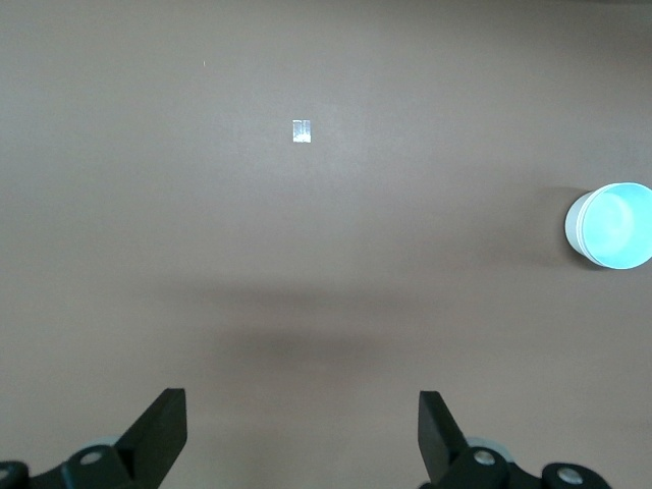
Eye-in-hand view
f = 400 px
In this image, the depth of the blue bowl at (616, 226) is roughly 57.0 centimetres.
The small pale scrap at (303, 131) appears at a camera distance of 55.5 centimetres.
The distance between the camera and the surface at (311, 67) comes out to 54.4 centimetres.
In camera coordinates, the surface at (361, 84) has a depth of 55.0 centimetres.
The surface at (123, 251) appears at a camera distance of 56.3 centimetres.
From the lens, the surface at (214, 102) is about 54.4 centimetres away.
